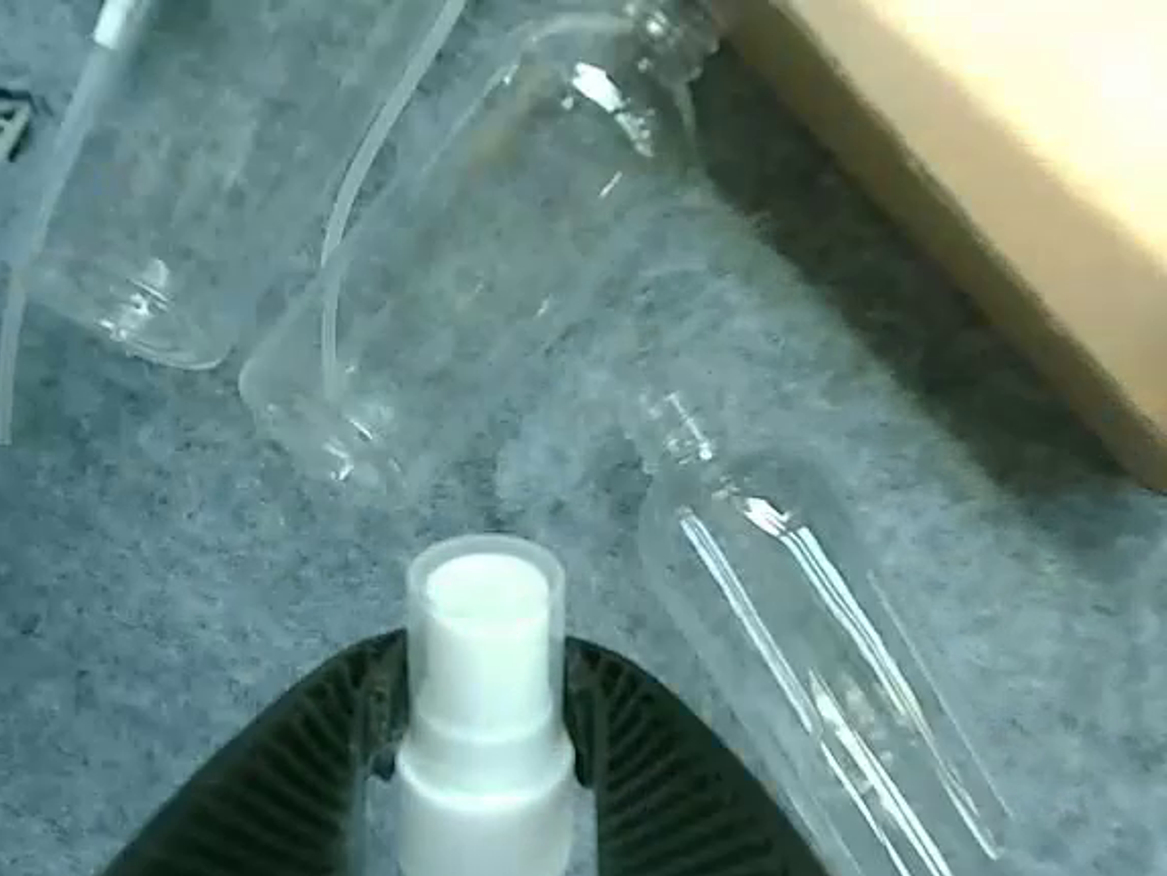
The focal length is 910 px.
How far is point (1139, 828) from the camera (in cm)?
22.2
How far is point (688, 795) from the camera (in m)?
0.097
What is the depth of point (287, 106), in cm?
19.1
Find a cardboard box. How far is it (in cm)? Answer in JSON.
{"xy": [1001, 127], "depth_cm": 19.0}
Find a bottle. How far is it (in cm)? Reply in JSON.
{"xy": [478, 255], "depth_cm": 19.6}
